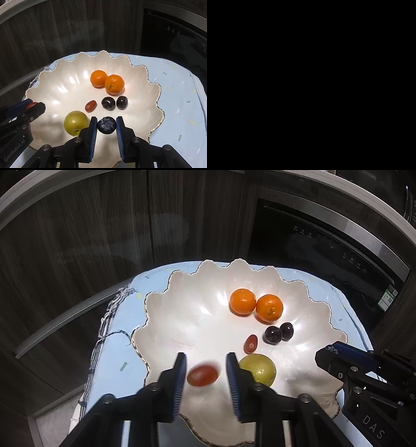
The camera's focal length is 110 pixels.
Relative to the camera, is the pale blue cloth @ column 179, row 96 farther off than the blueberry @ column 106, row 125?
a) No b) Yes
b) Yes
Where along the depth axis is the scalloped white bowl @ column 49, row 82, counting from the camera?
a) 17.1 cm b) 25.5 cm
b) 25.5 cm
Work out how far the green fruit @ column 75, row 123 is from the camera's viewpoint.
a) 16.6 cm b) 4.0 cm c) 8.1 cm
a) 16.6 cm
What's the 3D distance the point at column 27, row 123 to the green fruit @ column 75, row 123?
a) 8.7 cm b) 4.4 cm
a) 8.7 cm
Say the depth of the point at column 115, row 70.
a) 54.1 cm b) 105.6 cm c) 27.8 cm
c) 27.8 cm
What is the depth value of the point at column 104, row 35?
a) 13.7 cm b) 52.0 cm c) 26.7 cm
b) 52.0 cm
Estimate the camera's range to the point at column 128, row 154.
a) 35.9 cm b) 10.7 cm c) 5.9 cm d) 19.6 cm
c) 5.9 cm
